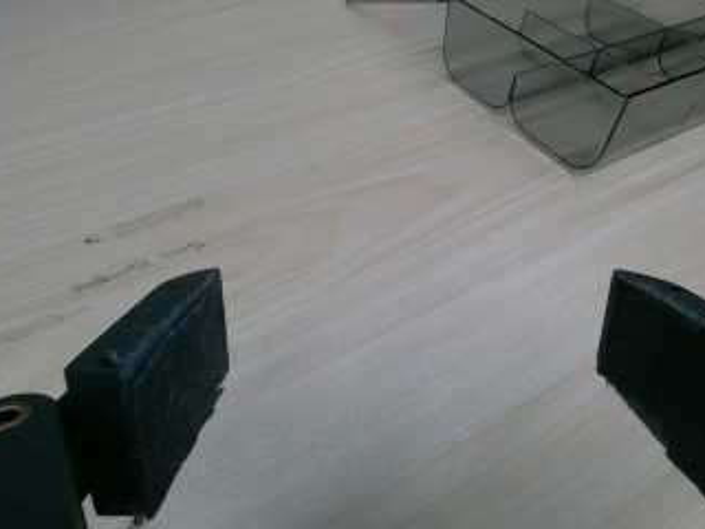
Depth to the spot at (677, 358), please.
Options: 3 cm | 2 cm | 7 cm | 5 cm
7 cm
depth from camera for the spot at (106, 236)
Options: 11 cm | 21 cm
21 cm
Tell me the distance between the camera and the spot at (666, 267).
Options: 57 cm | 19 cm | 33 cm | 11 cm
19 cm
quick q: the spot at (117, 400) under 10 cm from the cam?
Options: Yes | No
Yes
